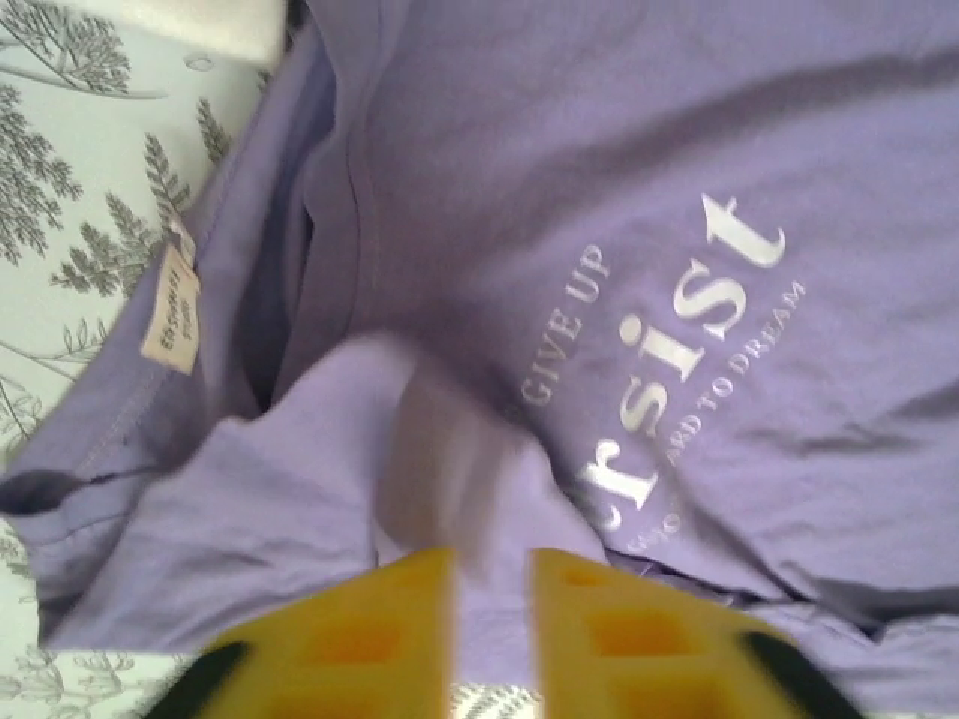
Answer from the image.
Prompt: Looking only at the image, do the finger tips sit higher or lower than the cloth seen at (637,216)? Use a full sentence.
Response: The finger tips are lower in the image.

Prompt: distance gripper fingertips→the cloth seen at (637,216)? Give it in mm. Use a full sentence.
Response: The cloth seen at (637,216) is located 148 millimetres from the end effector's fingertips.

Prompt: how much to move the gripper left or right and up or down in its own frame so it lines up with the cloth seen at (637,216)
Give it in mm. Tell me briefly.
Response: It's 51 millimetres right and 28 millimetres up.

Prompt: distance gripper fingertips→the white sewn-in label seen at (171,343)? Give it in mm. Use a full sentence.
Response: The white sewn-in label seen at (171,343) is located 145 millimetres from the end effector's fingertips.

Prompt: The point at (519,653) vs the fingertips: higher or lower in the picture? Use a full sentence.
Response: The point at (519,653) is lower in the picture.

